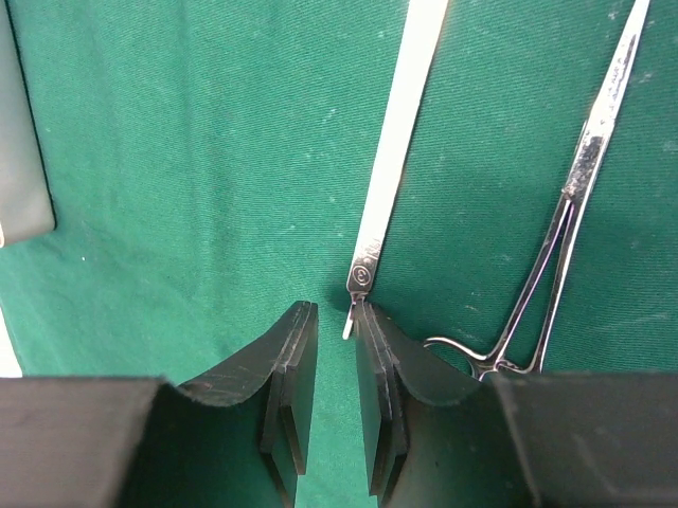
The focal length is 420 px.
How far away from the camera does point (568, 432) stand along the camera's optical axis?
30 millimetres

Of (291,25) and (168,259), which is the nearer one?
(291,25)

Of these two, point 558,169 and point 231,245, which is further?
point 231,245

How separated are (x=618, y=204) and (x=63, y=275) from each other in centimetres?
31.2

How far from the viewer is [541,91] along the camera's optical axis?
0.096 meters

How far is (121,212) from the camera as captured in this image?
0.692 ft

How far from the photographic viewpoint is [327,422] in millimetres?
186

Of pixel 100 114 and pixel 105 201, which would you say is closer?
pixel 100 114

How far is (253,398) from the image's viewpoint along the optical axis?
0.061 meters

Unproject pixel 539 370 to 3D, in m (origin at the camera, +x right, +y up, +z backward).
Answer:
(0.059, -0.035, -0.121)

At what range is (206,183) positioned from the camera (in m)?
0.169

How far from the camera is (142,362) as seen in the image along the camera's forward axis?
264 millimetres

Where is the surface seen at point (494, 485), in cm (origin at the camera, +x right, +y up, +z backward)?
(1.3, -2.0, -3.5)

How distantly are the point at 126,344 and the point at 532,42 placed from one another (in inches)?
10.68

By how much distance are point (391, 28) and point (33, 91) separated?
0.201 m

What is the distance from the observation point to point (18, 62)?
0.209m

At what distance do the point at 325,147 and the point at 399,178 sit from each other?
2.7 centimetres

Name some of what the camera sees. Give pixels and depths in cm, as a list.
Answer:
- flat steel scalpel handle (397, 159): 12.1 cm
